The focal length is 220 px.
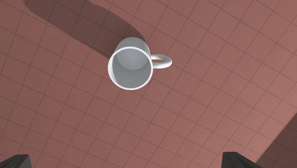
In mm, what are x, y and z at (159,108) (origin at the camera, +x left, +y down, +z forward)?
(-24, 55, 493)

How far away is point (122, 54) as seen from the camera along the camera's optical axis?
445 millimetres

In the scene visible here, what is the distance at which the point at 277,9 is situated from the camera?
0.431 meters

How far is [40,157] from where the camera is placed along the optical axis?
524 mm

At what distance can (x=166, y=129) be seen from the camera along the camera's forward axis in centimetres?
51.1

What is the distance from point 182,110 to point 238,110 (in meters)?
0.130

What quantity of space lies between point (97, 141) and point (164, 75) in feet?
0.727

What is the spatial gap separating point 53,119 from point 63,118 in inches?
0.87

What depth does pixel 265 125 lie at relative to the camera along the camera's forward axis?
517 mm

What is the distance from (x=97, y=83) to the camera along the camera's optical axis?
46.8cm

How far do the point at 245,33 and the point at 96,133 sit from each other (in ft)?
1.273

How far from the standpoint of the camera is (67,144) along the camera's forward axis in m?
0.515

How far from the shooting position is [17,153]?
51.8cm

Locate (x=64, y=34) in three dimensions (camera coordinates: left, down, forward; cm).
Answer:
(16.6, -9.8, 43.2)

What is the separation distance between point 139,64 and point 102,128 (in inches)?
6.83

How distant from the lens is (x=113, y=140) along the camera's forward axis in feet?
1.694

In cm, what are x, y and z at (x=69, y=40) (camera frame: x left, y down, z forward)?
(15.8, -8.7, 43.6)
